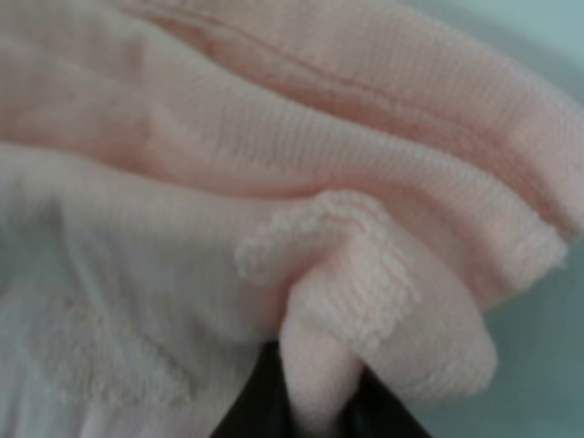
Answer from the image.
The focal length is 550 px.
[request] How far are pixel (x=488, y=90) and pixel (x=127, y=33) from each other? Use mm.
[reply] 68 millimeters.
[request] Camera distance of pixel (x=382, y=40)? Use mm.
[reply] 98 millimeters.
[request] Compute the depth of pixel (x=127, y=33) in camera coordinates. Use mm.
[reply] 107 millimeters.
[request] Checking: how far is pixel (x=532, y=194) from my camera right now? Use mm.
[reply] 102 millimeters.
